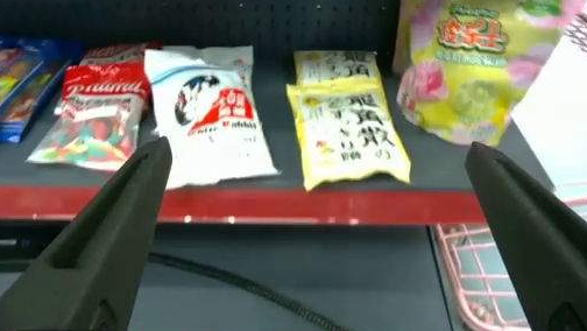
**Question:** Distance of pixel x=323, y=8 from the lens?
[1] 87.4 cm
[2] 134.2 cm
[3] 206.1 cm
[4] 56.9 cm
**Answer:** [4] 56.9 cm

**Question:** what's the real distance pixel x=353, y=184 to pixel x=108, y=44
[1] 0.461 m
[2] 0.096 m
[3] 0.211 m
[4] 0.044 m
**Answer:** [1] 0.461 m

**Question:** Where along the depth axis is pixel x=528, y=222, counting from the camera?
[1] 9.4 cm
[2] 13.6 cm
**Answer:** [1] 9.4 cm

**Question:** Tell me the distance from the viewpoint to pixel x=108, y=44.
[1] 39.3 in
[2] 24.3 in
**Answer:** [2] 24.3 in

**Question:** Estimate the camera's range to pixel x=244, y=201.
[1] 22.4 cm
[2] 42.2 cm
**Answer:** [2] 42.2 cm

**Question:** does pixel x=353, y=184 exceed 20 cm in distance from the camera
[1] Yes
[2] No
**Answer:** [1] Yes

